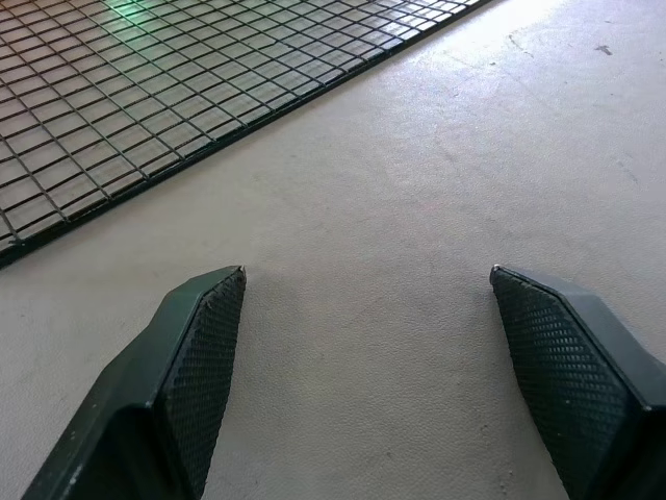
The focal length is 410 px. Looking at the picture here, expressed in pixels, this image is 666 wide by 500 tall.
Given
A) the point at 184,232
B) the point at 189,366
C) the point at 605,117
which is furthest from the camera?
the point at 605,117

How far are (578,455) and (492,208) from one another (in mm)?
74

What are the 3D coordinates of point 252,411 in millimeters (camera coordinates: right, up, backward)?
(-17, -35, -88)

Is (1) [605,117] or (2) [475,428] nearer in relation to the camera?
(2) [475,428]

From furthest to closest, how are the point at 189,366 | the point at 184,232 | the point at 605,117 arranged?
the point at 605,117, the point at 184,232, the point at 189,366

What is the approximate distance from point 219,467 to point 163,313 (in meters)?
0.033

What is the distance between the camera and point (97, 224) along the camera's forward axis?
116 mm

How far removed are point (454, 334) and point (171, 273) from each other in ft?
0.244

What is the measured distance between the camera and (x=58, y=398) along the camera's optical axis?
0.089 meters

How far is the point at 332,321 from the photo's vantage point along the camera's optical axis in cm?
10.2

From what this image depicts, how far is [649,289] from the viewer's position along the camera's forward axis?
111mm

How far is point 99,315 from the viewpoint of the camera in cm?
10.1

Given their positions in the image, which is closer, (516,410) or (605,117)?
(516,410)

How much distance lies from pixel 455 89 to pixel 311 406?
5.34 inches

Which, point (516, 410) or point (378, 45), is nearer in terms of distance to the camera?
point (516, 410)

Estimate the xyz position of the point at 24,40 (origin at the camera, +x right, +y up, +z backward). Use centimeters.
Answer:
(-13.9, 9.4, -18.2)

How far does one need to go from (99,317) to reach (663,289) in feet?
0.488

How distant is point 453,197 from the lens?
0.127 meters

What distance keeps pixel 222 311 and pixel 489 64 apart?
158mm

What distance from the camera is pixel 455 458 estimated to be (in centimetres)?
8.3

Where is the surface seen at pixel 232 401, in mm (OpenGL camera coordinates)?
(-22, -34, -90)

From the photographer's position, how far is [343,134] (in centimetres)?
14.5

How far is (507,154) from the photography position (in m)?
0.140
